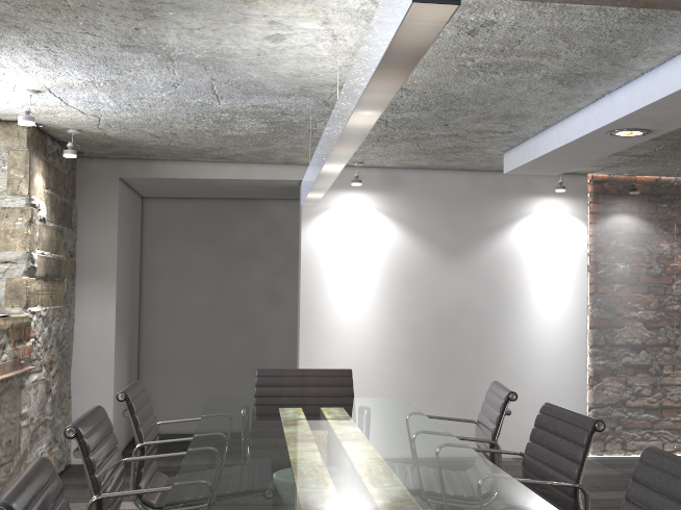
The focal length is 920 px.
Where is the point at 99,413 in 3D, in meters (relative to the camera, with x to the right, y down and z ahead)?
(-0.75, 0.50, 2.93)

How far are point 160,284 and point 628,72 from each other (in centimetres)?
510

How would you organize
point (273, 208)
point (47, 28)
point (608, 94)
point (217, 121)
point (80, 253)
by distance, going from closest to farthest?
point (47, 28) < point (608, 94) < point (217, 121) < point (80, 253) < point (273, 208)

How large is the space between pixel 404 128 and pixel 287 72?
4.56 ft

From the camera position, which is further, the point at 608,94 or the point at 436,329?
the point at 436,329

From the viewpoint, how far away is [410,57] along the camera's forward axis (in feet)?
5.39

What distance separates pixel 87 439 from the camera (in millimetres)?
2623

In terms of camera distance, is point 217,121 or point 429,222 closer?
point 217,121

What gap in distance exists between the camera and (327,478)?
2.49m

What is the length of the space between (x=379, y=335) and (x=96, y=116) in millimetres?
2684

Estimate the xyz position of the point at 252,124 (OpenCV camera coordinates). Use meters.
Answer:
(-0.49, -0.73, 5.20)

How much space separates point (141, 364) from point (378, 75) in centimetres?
653

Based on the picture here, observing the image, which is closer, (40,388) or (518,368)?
(40,388)

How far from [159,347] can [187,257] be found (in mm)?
797

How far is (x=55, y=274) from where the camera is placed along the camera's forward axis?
5.91 metres

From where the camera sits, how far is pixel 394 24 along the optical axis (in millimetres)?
1503

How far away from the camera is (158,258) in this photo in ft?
26.2

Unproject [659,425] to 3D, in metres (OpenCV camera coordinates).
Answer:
(1.98, 1.06, 5.63)

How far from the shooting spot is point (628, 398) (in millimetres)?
6119

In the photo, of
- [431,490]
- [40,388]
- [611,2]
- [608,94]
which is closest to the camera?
[431,490]

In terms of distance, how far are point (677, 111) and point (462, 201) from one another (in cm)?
301

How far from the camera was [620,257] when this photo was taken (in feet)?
20.7

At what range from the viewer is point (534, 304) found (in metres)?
6.89
